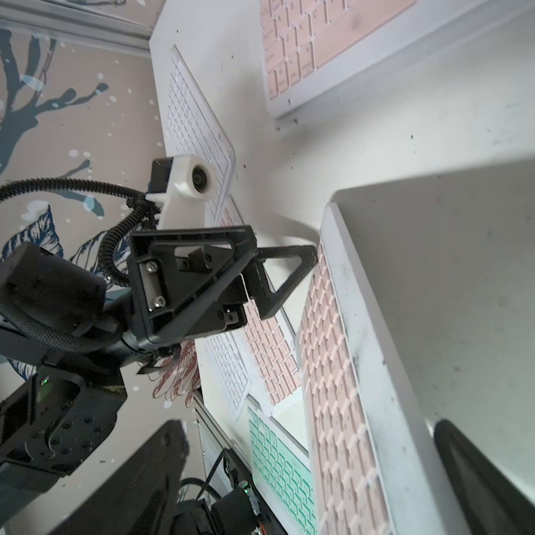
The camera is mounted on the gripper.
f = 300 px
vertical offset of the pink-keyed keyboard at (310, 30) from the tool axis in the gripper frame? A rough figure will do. Up: 13 centimeters.
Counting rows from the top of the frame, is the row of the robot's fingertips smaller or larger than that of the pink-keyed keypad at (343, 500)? Smaller.
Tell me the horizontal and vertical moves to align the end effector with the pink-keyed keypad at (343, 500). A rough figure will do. Right: 2 centimeters, down: 6 centimeters.
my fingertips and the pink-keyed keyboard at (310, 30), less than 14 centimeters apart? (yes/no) No.
